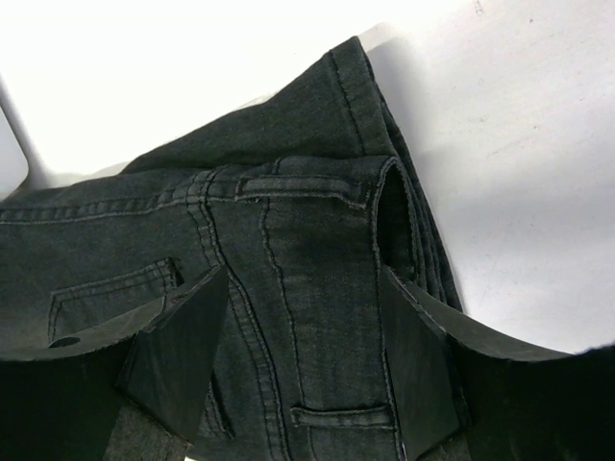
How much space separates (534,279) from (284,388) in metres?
0.148

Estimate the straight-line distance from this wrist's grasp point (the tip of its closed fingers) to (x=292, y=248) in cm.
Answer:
3.6

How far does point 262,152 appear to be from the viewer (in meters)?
0.199

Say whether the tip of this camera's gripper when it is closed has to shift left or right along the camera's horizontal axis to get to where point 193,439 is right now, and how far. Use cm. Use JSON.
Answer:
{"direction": "left", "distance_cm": 3.0}

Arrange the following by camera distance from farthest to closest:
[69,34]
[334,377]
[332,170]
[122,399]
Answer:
[69,34]
[334,377]
[332,170]
[122,399]

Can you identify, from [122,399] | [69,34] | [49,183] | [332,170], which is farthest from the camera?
[49,183]

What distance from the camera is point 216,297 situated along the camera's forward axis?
0.433 feet

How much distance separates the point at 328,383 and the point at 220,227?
4.06 inches

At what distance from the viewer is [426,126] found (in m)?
0.193

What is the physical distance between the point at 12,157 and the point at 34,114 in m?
0.033

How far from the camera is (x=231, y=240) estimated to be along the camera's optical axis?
189 millimetres

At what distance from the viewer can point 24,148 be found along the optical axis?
0.270 meters

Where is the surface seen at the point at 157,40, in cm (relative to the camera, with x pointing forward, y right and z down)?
(22.6, -9.6, -11.3)

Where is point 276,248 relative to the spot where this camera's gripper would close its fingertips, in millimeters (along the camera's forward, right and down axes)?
(36, -14, -9)

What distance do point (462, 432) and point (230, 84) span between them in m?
0.208

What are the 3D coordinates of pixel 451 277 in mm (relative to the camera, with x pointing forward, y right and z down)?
(200, 72, 26)

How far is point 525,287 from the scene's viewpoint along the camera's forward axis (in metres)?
0.194

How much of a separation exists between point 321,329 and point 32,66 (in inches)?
10.32

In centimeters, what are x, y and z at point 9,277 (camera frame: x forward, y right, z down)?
(25.7, -21.1, 3.3)

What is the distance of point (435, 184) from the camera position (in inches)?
7.75

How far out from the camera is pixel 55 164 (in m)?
0.266

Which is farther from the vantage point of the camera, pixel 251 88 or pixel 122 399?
pixel 251 88

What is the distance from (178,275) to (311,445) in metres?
0.125

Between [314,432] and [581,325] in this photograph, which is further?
[314,432]

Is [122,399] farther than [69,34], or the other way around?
[69,34]

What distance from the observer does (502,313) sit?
7.86 inches

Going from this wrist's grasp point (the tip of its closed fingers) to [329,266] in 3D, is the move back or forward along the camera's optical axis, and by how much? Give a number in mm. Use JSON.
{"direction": "forward", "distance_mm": 35}
